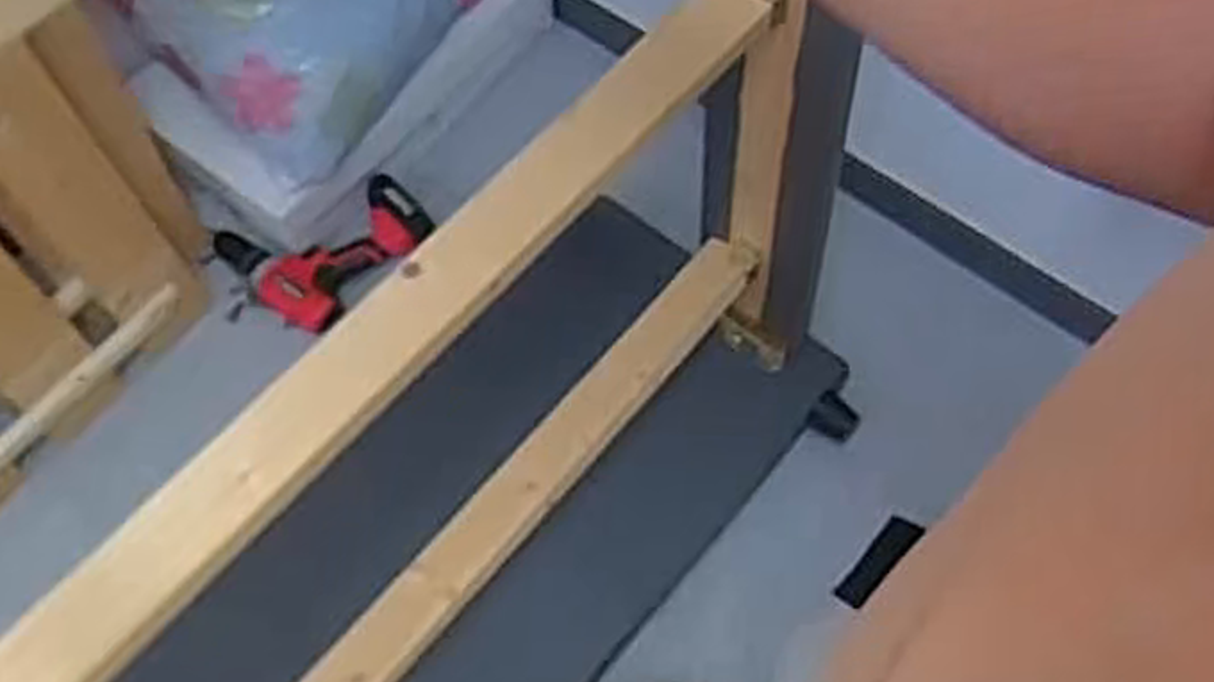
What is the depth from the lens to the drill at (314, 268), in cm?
160.8
